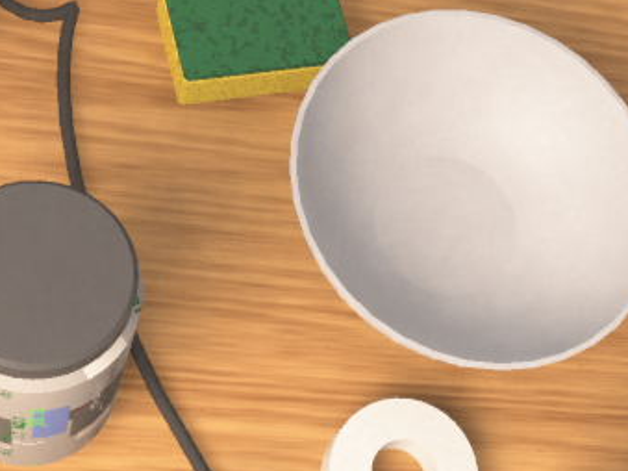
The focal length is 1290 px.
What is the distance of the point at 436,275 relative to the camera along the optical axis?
650 mm

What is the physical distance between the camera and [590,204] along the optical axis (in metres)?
0.661

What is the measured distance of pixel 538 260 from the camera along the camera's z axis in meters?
0.663

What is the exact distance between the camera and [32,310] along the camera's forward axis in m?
0.450

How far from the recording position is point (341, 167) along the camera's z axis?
65.0 cm

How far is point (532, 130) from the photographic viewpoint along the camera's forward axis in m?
0.676
